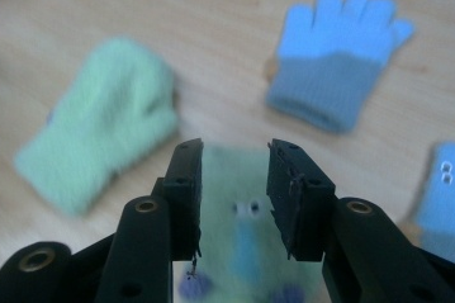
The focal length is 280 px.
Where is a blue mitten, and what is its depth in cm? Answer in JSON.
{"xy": [342, 38], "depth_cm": 19.6}
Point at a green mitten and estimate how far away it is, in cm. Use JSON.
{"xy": [113, 121], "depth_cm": 17.0}
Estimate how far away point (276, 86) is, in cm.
17.8
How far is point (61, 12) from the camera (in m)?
0.24
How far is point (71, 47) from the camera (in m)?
0.22
